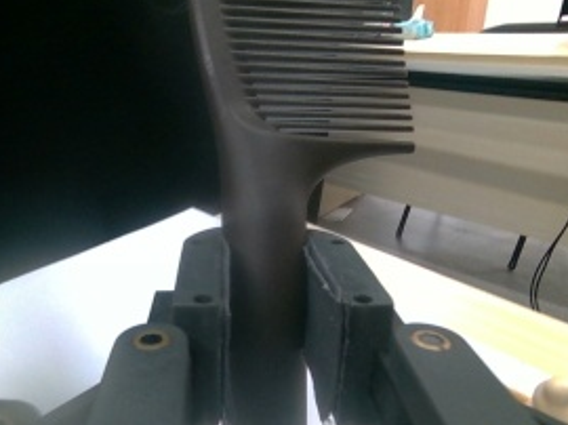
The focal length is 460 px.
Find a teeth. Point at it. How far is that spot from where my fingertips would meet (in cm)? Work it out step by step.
Where the fingertips would meet: pixel (258, 265), depth ~ 11.2 cm
Teeth: pixel (314, 34), depth ~ 8.3 cm
Forward = object depth - fingertip depth = 8.3 - 11.2 = -2.9 cm
Right of the fingertips ~ 0.8 cm
Down from the fingertips ~ -4.4 cm
Distance = sqrt(forward**2 + right**2 + down**2) = sqrt((-2.9)**2 + 0.8**2 + (-4.4)**2) = 5.3 cm
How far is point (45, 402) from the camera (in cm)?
32.4
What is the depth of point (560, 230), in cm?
124.6
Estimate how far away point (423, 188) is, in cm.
152.5
